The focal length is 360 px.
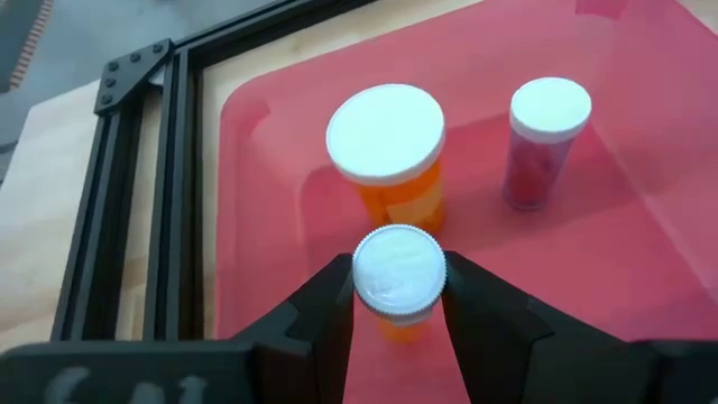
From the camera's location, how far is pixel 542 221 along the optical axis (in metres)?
0.177

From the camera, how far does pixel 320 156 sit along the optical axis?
0.222 m

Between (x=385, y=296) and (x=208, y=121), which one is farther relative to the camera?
(x=208, y=121)

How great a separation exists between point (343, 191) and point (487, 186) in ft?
0.262

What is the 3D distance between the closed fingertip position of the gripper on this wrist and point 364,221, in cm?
9.2

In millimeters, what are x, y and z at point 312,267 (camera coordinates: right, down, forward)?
(-27, 33, 195)

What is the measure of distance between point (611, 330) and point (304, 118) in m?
0.175

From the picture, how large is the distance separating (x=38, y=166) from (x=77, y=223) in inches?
5.01

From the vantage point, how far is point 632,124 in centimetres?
17.5

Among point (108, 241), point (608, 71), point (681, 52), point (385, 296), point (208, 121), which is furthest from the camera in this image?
point (208, 121)

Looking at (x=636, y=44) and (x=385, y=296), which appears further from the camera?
(x=636, y=44)

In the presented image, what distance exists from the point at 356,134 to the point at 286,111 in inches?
2.62

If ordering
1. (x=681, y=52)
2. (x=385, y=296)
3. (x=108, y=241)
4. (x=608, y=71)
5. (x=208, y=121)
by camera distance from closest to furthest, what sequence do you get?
(x=385, y=296), (x=681, y=52), (x=608, y=71), (x=108, y=241), (x=208, y=121)

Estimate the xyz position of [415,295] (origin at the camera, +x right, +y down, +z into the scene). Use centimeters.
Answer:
(1.4, 2.4, 9.5)

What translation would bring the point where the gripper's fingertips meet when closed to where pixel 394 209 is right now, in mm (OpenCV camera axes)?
(3, -18, 43)

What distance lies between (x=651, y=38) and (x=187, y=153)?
25.5 centimetres

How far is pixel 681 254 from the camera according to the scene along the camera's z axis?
0.509ft

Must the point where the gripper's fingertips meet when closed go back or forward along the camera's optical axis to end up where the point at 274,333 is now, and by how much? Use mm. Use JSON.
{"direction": "back", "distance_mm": 49}

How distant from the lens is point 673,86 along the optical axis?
144 millimetres

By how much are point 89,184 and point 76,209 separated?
0.038 metres

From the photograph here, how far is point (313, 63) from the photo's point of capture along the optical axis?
171mm

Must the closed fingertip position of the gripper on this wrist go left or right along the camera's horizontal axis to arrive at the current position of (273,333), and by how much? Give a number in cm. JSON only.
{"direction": "left", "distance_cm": 2.5}

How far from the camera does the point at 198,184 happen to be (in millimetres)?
239

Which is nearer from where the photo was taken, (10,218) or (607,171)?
(607,171)

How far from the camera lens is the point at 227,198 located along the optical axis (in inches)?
5.75

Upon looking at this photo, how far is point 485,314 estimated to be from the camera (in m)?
0.073

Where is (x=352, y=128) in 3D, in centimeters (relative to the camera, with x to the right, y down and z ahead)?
(-0.4, -3.0, 14.3)
